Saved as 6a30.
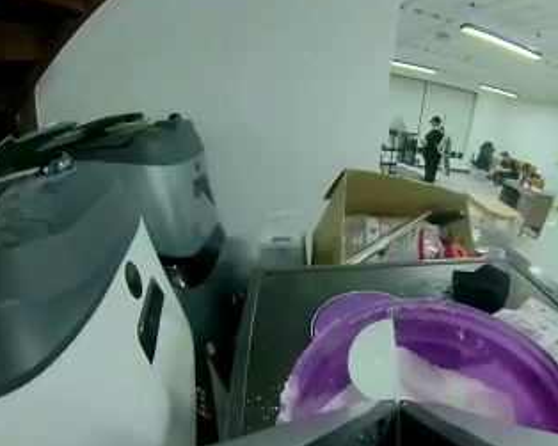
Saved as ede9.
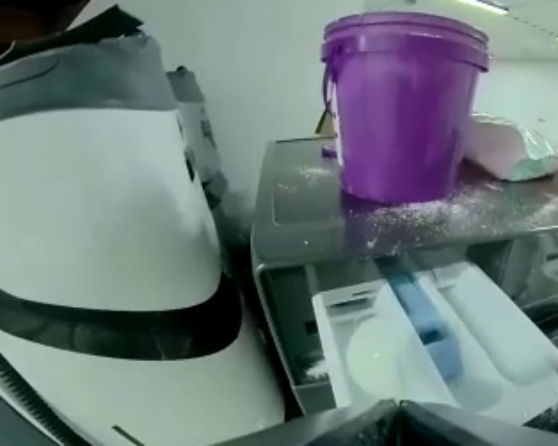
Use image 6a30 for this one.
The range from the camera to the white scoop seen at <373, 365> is 11.6 centimeters.
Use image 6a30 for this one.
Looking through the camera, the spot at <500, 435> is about 4.4 centimeters away.
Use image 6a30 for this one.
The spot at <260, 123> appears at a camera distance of 125.2 centimeters.
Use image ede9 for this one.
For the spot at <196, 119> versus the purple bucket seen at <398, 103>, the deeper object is the spot at <196, 119>.
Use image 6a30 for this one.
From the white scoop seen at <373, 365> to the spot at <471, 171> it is 606.4 centimeters.
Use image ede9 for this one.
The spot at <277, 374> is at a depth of 69.3 centimeters.
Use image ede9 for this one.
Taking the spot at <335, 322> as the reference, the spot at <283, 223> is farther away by 4.1 centimeters.
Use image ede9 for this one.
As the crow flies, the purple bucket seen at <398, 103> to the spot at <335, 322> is 18.5 centimeters.
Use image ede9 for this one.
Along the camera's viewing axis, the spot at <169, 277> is 38.9 centimeters out.
